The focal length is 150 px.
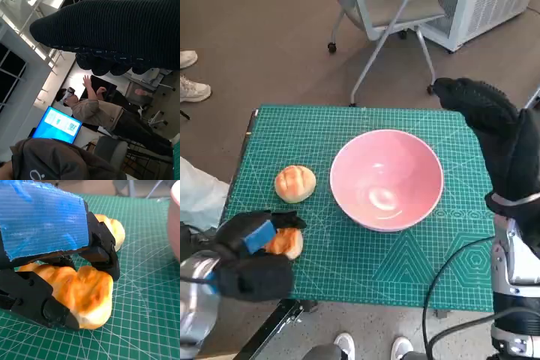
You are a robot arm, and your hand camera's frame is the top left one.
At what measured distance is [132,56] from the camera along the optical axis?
0.083 metres

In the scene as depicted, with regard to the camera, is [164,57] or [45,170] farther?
[45,170]

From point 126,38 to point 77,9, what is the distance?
0.117 ft

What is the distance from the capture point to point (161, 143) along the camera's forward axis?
56.67 inches

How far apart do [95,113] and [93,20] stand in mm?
1344

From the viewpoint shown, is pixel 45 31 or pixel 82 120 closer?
pixel 45 31

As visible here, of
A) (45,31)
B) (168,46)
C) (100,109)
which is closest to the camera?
(168,46)

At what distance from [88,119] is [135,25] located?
1.407m

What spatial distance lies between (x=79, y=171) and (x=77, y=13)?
0.605m

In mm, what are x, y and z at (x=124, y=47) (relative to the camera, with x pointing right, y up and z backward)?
(19, 24, -82)

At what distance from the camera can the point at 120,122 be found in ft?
4.576

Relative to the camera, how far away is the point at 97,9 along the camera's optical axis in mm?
84

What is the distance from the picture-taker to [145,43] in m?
0.075

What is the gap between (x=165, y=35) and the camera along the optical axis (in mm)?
69

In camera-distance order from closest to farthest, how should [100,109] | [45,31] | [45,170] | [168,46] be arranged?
[168,46]
[45,31]
[45,170]
[100,109]

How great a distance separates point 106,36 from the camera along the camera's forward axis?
0.084 metres

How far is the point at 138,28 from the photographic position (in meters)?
0.075

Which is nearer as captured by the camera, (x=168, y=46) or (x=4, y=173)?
(x=168, y=46)

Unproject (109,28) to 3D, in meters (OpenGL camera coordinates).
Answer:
(0.011, 0.033, -0.082)

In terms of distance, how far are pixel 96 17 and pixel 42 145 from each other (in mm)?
703

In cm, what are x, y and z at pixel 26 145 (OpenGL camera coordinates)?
(-28.7, -25.1, -70.7)

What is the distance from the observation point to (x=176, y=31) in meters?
0.067
